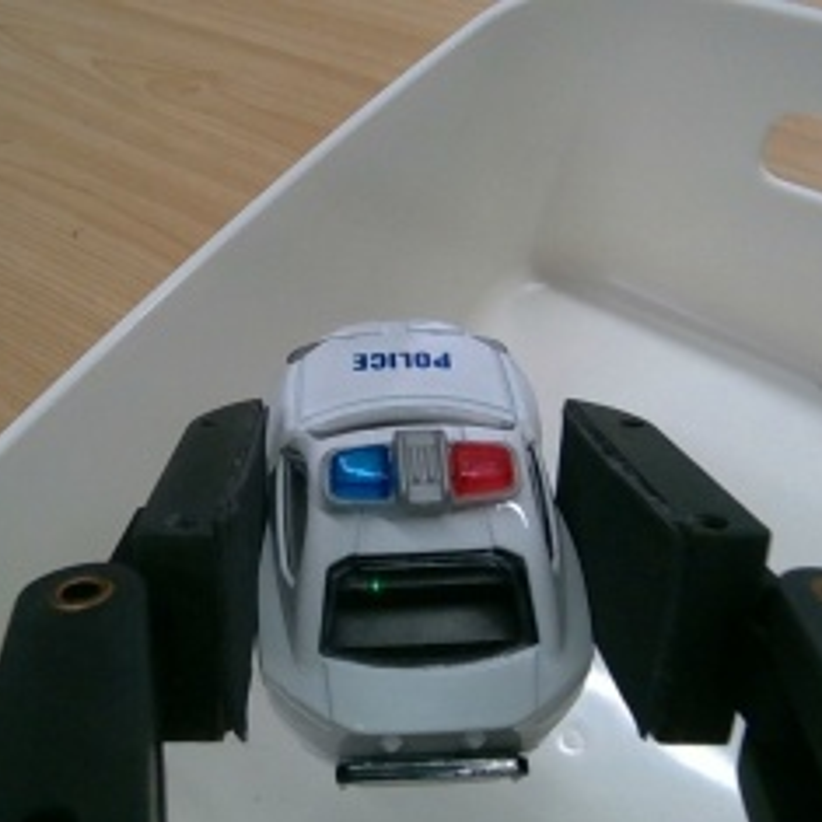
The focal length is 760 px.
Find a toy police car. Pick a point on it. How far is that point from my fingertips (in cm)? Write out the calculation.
Where the fingertips would meet: pixel (408, 477), depth ≈ 11.2 cm
Toy police car: pixel (414, 526), depth ≈ 7.9 cm
Forward = object depth - fingertip depth = 7.9 - 11.2 = -3.3 cm
Right of the fingertips ≈ -0.2 cm
Down from the fingertips ≈ 0.3 cm
Distance = √(forward² + right² + down²) = √((-3.3)² + (-0.2)² + 0.3²) = 3.3 cm
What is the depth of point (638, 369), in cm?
22.7
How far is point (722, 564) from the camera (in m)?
0.07
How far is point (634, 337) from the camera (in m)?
0.23
